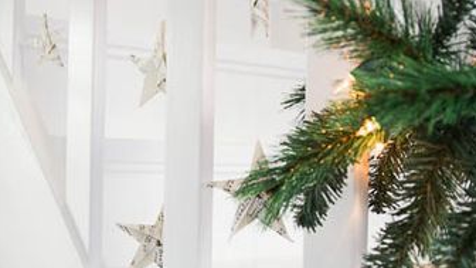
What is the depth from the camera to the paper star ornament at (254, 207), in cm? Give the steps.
Edge pixels: (259, 144), (288, 239)
True span parallel to the image plane ≈ 8.8 cm
Apparent span = sqrt((288 - 259)^2 + (239 - 144)^2) = 99 px
Focal length ≈ 760 px
Distance from the camera = focal length * true span / apparent span = 760 * 8.8 / 99 = 67.6 cm
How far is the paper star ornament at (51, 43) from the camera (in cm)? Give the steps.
Edge pixels: (44, 14), (63, 66)
True span parallel to the image plane ≈ 7.6 cm
Apparent span = sqrt((63 - 44)^2 + (66 - 14)^2) = 55 px
Distance from the camera = focal length * true span / apparent span = 760 * 7.6 / 55 = 105.0 cm
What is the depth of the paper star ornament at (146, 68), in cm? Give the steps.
Edge pixels: (163, 21), (141, 106)
True span parallel to the image plane ≈ 9.5 cm
Apparent span = sqrt((163 - 141)^2 + (106 - 21)^2) = 88 px
Distance from the camera = focal length * true span / apparent span = 760 * 9.5 / 88 = 82.0 cm
